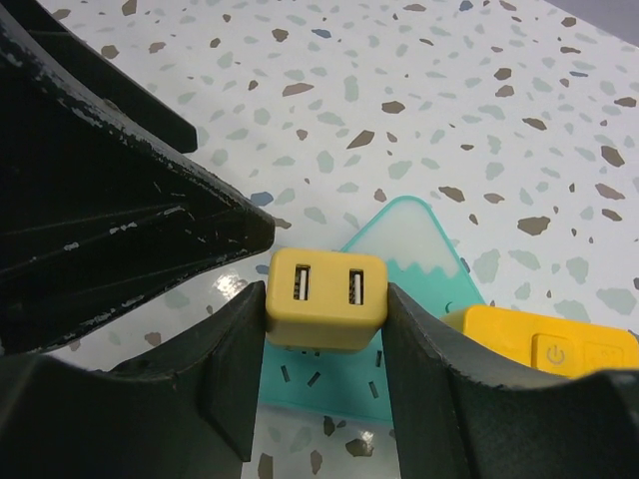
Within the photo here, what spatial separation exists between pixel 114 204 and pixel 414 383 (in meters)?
0.084

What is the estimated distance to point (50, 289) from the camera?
0.094 m

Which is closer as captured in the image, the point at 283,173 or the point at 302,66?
the point at 283,173

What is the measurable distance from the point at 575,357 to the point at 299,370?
0.112 metres

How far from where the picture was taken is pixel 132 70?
1.057ft

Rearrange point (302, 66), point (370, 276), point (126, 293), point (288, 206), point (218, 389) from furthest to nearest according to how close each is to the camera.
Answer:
point (302, 66) → point (288, 206) → point (370, 276) → point (126, 293) → point (218, 389)

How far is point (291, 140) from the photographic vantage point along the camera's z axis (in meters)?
0.293

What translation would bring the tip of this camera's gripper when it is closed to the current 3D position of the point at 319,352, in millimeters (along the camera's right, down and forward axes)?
(-2, 32, 35)

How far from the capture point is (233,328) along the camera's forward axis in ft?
0.323

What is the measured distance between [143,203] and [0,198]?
28 millimetres

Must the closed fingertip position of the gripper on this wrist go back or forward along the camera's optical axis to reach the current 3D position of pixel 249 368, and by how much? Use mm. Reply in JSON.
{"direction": "back", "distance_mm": 37}

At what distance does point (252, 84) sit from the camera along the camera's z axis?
32.0cm

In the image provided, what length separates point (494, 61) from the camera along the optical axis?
0.349 metres

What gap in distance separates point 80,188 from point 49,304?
0.031 m

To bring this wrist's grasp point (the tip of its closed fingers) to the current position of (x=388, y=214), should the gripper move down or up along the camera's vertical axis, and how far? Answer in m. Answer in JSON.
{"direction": "up", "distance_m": 0.034}

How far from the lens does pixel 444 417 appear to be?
68 millimetres

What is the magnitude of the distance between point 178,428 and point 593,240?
0.943ft

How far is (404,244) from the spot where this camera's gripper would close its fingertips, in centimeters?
6.9

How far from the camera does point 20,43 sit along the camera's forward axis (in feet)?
0.213

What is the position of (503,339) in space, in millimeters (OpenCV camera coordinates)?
(58, 31, 128)

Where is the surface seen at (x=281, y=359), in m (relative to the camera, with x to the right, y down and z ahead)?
(-0.022, 0.054, 0.184)

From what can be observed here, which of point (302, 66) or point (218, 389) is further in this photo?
point (302, 66)

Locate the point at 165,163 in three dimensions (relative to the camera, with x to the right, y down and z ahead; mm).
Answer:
(-39, -20, 94)

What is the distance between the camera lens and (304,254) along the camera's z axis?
0.428ft

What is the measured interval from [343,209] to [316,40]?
0.600ft

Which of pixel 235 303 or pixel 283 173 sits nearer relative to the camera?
pixel 235 303

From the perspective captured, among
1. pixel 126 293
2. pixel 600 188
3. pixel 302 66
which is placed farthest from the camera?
pixel 302 66
